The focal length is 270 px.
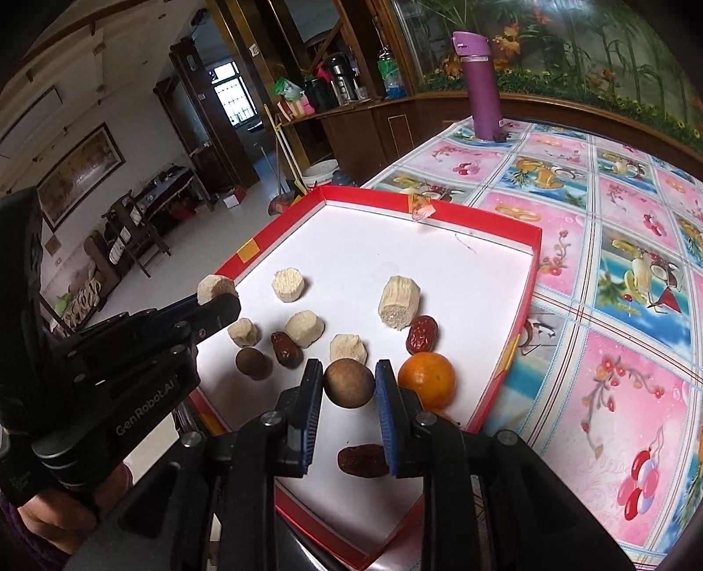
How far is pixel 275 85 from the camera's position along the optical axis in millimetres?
1402

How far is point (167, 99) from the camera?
279.7 centimetres

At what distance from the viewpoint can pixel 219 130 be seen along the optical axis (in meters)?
2.686

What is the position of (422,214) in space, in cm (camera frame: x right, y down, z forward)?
(6.9, -7.6, 23.6)

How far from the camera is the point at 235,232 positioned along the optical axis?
2336 millimetres

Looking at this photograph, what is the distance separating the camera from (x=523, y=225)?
186 mm

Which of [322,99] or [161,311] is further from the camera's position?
[322,99]

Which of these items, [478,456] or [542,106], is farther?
[542,106]

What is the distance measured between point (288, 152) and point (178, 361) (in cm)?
216.7

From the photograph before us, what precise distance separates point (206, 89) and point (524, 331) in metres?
3.881

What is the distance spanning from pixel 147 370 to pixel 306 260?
0.200m

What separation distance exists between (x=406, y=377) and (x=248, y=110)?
5.648m

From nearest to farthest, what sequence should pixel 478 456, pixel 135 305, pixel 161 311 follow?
1. pixel 478 456
2. pixel 161 311
3. pixel 135 305

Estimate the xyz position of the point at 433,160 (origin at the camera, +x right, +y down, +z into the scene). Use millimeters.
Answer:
(134, -214, 371)

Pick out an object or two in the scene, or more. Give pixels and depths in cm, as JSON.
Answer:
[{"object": "orange", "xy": [426, 380], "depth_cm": 12.9}, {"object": "red-rimmed white tray", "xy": [534, 264], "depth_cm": 16.3}, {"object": "brown longan", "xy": [348, 382], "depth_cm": 11.4}]

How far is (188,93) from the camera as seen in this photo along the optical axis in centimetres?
226.8

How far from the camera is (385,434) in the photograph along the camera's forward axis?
3.24 inches

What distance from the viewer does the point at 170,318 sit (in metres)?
0.140
